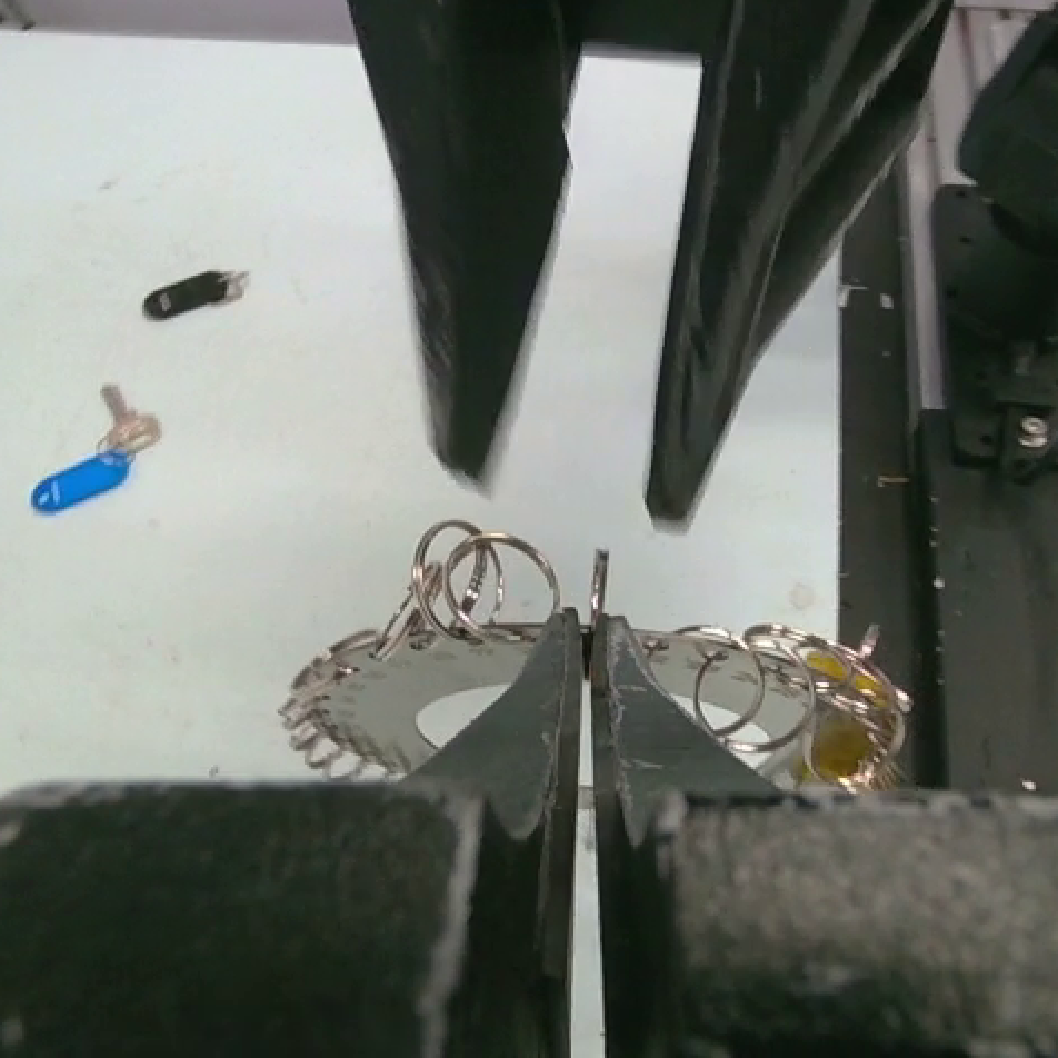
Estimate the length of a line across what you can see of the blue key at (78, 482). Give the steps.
True span ≈ 4.9 cm
Opposite edges: (31, 503), (129, 461)
Span in pixels = sqrt((129 - 31)^2 + (503 - 461)^2) = 107 px
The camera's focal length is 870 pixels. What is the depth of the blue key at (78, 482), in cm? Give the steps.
Distance = focal length * true span / span in pixels = 870 * 4.9 / 107 = 39.8 cm
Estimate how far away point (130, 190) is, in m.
0.546
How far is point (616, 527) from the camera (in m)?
0.402
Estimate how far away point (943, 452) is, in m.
0.414
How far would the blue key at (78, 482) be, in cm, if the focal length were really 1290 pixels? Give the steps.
Distance = focal length * true span / span in pixels = 1290 * 4.9 / 107 = 59.1 cm
